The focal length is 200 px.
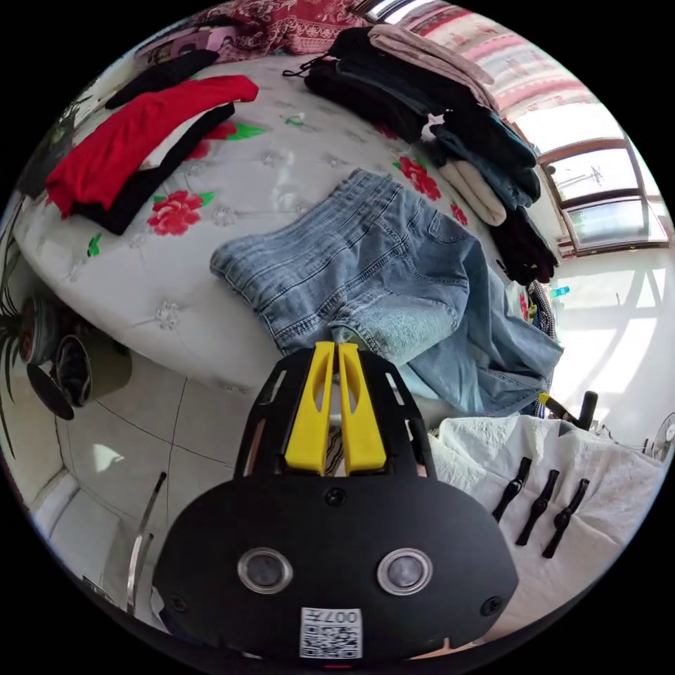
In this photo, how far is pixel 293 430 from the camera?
70 millimetres

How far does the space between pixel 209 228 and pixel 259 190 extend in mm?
87

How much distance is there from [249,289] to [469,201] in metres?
0.686

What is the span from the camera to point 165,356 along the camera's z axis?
0.166 metres

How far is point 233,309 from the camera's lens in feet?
0.636

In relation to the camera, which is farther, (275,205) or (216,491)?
(275,205)

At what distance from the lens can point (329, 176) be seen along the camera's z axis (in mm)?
254

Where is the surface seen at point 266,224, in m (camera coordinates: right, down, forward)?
(-0.089, -0.149, 0.214)

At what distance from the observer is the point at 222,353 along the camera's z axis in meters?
0.191

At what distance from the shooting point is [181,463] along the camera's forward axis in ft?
2.384

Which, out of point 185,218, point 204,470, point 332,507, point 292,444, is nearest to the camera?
point 332,507

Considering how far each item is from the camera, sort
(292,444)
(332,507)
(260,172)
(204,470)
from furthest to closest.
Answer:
1. (204,470)
2. (260,172)
3. (292,444)
4. (332,507)

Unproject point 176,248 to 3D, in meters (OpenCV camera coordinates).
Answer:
(-0.184, -0.108, 0.164)

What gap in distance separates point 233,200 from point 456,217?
52.7 cm

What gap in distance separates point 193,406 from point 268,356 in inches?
36.63

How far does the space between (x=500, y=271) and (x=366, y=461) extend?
30.92 inches

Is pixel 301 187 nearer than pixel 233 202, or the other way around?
pixel 233 202

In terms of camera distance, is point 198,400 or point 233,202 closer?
point 233,202

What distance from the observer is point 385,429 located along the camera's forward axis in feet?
0.232

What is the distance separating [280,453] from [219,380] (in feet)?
0.578

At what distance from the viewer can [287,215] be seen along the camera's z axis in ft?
0.743

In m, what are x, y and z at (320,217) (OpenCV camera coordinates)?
(-0.024, -0.175, 0.242)

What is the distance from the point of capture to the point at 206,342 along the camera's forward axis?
18.2 cm
